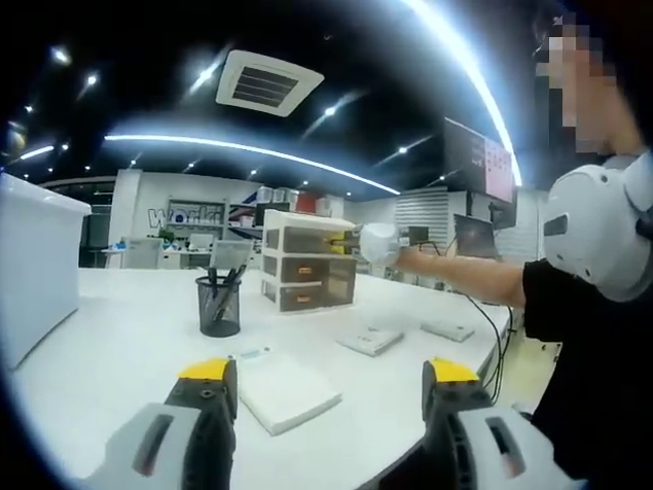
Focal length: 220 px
What distance is point (172,138) from the camera at?
=> approx. 265 centimeters
Say the depth of point (431,198).
=> approx. 495 centimeters
Is it the case that point (322,190) lies farther from the camera than point (280,342)? Answer yes or no.
=> yes
For point (421,134) and point (430,113), how much farther from the camera is the first?
=> approx. 57 centimeters
